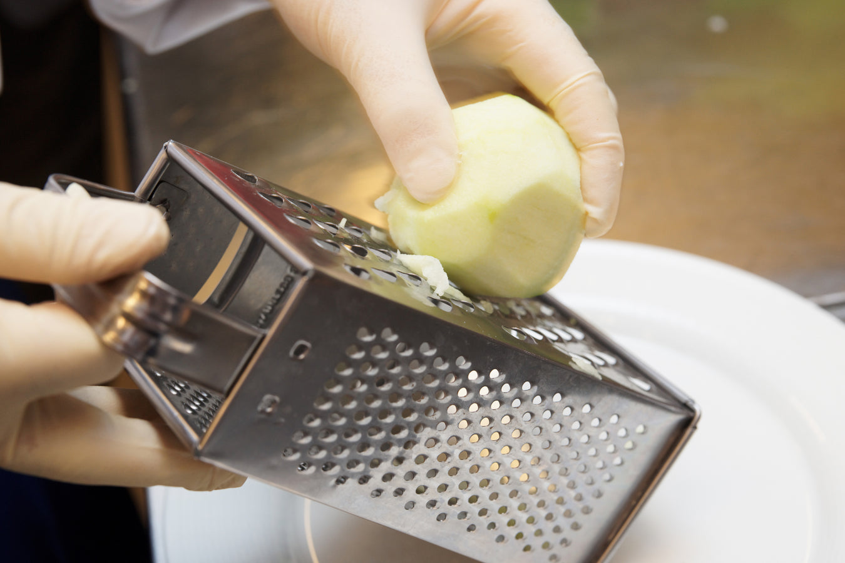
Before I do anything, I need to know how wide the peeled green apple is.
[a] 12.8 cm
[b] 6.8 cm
[b] 6.8 cm
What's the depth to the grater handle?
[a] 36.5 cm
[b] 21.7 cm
[b] 21.7 cm
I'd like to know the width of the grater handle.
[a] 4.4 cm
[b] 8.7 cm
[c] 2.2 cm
[c] 2.2 cm
